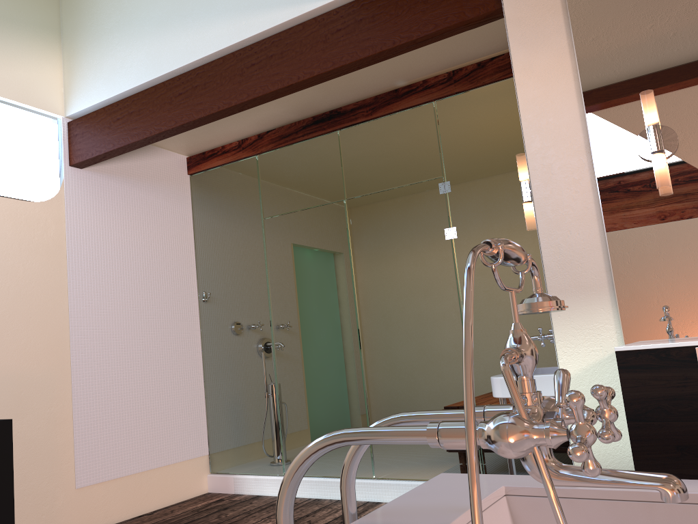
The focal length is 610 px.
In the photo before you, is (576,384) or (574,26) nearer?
(576,384)

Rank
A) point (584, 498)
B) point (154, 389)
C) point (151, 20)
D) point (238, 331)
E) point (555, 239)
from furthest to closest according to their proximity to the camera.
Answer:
point (238, 331) → point (154, 389) → point (151, 20) → point (555, 239) → point (584, 498)

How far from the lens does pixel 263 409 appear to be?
413 cm

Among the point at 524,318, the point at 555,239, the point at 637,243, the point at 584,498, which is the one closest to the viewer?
the point at 584,498

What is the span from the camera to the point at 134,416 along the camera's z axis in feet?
12.7

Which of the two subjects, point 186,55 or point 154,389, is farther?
point 154,389

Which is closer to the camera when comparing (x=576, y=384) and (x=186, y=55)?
(x=576, y=384)

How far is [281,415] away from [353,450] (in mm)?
3277

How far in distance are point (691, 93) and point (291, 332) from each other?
273cm

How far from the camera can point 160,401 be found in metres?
4.06

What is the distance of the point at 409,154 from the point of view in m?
3.76

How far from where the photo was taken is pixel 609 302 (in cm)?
210

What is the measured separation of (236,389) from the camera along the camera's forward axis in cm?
427

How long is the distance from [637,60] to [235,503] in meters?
3.36

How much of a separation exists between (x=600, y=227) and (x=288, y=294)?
2.37m

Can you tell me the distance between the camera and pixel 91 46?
3812 millimetres

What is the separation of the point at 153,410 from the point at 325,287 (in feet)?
4.64

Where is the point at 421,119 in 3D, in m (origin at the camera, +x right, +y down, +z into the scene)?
(0.45, -0.87, 3.75)

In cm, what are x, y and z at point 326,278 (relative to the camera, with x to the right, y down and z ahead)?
(-15, 11, 396)

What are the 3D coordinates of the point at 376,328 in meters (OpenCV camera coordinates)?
(0.17, 0.41, 3.73)

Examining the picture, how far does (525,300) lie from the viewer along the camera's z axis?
0.83 meters

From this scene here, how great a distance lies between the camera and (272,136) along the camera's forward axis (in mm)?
4311

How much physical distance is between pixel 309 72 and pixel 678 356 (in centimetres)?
204
